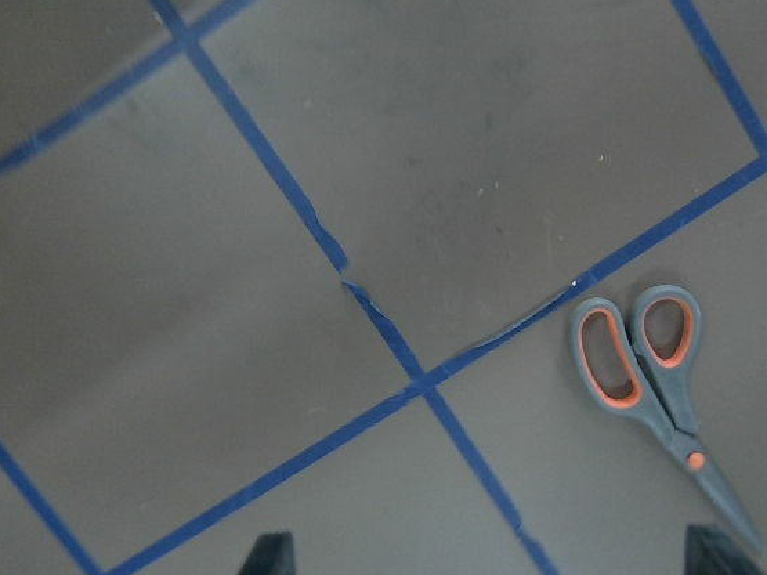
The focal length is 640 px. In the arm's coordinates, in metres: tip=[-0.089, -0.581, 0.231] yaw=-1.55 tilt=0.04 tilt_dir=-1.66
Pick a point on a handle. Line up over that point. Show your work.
Handle: at (670, 373)
Going straight down, the gripper lands at: (446, 370)
Gap right in the picture: about 0.133 m
Gap up in the picture: about -0.005 m
Picture right, in the arm's axes = (cos(yaw), sin(yaw)) = (cos(-1.55), sin(-1.55)) = (0.021, -1.000)
Picture up, in the arm's axes = (-sin(yaw), cos(yaw)) = (1.000, 0.021)
Move = gap right * picture right + gap up * picture up = 0.133 * (0.021, -1.000) + (-0.005) * (1.000, 0.021) = (-0.002, -0.133) m
New position = tip + move = (-0.089, -0.581) + (-0.002, -0.133) = (-0.091, -0.714) m
Distance to move = sqrt((-0.002)^2 + (-0.133)^2) = 0.133 m
Already lined up (within 0.02 m)? 0.133 >= 0.02, so no
